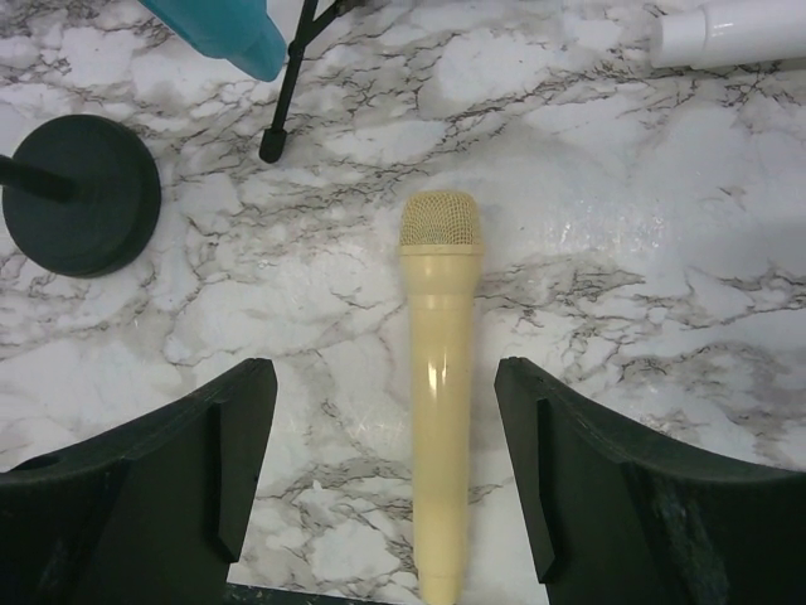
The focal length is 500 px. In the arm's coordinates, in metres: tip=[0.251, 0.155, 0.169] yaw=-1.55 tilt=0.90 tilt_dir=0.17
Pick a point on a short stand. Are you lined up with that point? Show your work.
Short stand: pixel (82, 195)
Spot straight below the gripper: (436, 344)
Offset right in the image ≈ -0.236 m
Offset up in the image ≈ 0.099 m
Image right, in the arm's axes = (cos(yaw), sin(yaw)) = (cos(-1.55), sin(-1.55)) = (0.021, -1.000)
Image up, in the arm's axes = (-sin(yaw), cos(yaw)) = (1.000, 0.021)
Move = offset right × image right + offset up × image up = -0.236 × (0.021, -1.000) + 0.099 × (1.000, 0.021) = (0.094, 0.238) m
Target = tip + move = (0.251, 0.155) + (0.094, 0.238) = (0.345, 0.393) m
Length of the move = √(0.094² + 0.238²) = 0.256 m
Lined up (within 0.02 m)? 0.256 ≥ 0.02, so no
